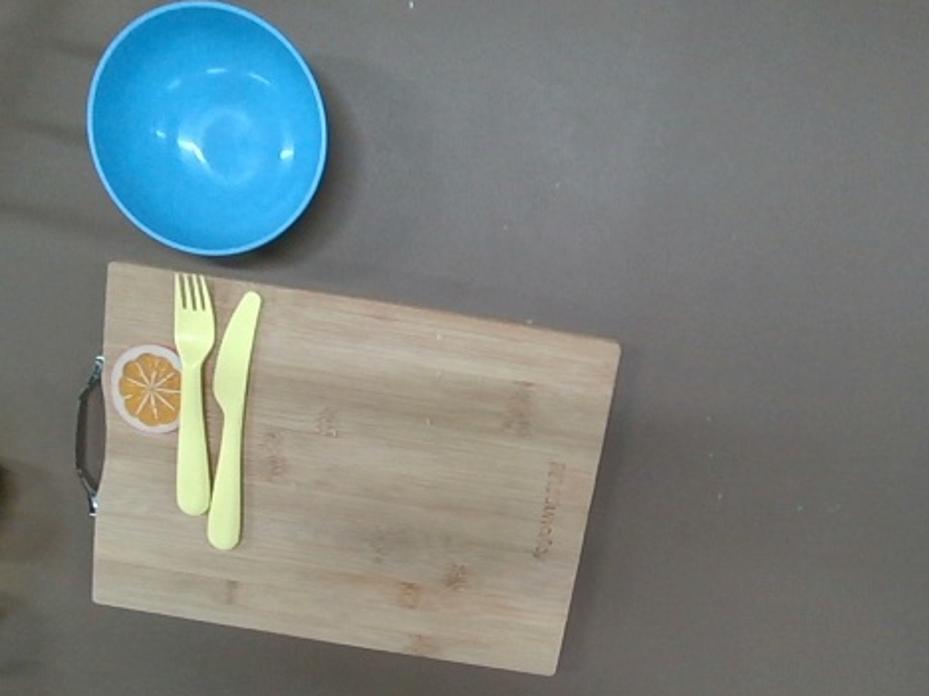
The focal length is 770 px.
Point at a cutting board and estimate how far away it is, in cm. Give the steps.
Pixel: (421, 443)
Edges: (106, 432), (588, 509)
Size in the image = sqrt((588 - 106)^2 + (509 - 432)^2) = 488 px
True size ≈ 32.3 cm
Distance from the camera = focal length * true size / size in the image = 770 * 32.3 / 488 = 51.0 cm
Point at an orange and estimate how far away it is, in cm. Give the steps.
Pixel: (147, 371)
Edges: (145, 346), (145, 431)
Size in the image = 431 - 346 = 85 px
True size ≈ 5.6 cm
Distance from the camera = focal length * true size / size in the image = 770 * 5.6 / 85 = 50.7 cm
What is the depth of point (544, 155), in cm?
47.5
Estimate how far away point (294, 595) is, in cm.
53.0
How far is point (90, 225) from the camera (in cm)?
48.9
